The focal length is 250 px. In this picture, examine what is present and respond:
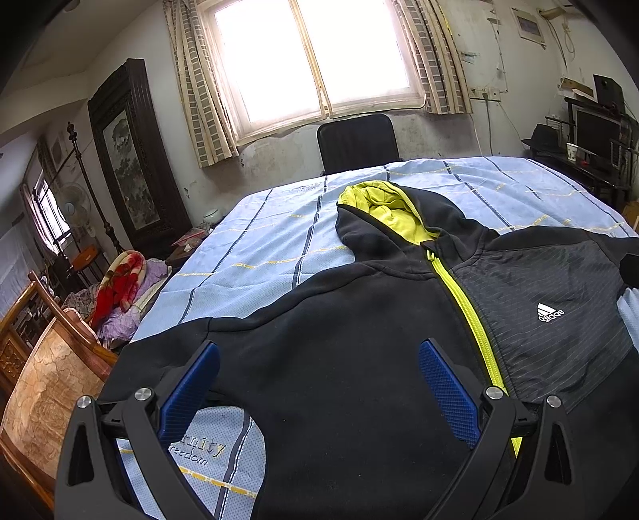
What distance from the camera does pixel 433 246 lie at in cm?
26.9

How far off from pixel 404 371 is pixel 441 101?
4.253ft

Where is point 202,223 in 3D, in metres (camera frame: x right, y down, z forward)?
(-0.778, -0.325, 1.471)

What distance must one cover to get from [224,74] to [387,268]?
60.92 inches

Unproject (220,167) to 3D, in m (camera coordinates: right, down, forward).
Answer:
(-0.636, -0.670, 1.374)

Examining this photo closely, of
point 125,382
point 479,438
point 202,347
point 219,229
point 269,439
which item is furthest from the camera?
point 219,229

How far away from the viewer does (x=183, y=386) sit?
7.4cm

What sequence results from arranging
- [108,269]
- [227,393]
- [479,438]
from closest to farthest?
[479,438] < [227,393] < [108,269]

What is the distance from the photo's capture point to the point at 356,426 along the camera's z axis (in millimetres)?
146

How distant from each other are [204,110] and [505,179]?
4.554 feet

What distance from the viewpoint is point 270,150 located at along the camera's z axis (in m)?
1.31

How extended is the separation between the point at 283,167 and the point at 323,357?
1.38 m

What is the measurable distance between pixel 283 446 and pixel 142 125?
1809 mm

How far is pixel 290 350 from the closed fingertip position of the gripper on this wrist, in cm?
8.9

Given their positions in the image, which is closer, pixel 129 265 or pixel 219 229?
pixel 219 229

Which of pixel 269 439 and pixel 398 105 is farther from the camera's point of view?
pixel 398 105

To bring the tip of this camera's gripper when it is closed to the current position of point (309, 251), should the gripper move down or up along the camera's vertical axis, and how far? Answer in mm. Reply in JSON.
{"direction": "up", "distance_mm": 66}

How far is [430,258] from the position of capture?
0.856 feet

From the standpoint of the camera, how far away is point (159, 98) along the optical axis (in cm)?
106.3

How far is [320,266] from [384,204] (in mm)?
168

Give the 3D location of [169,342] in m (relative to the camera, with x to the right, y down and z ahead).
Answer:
(-0.178, 0.083, 0.244)

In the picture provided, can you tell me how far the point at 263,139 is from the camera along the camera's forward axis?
1.28 metres

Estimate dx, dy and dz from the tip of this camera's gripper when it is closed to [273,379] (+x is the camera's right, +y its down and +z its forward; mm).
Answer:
(-39, 54, 58)

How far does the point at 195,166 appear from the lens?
4.488 ft

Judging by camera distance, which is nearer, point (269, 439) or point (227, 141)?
point (269, 439)

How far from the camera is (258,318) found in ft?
0.83

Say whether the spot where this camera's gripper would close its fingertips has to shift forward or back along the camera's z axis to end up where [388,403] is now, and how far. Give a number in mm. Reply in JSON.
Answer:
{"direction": "forward", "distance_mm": 24}
